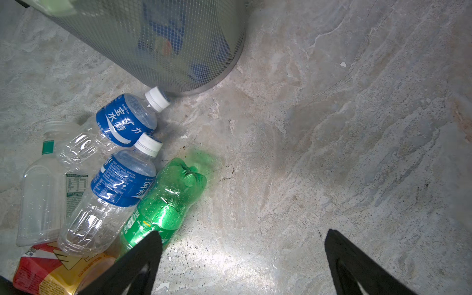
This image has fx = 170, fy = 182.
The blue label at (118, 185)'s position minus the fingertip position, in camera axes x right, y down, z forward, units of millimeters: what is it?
-153, -3, 112
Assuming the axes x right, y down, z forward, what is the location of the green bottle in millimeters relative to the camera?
-98, 76, 196
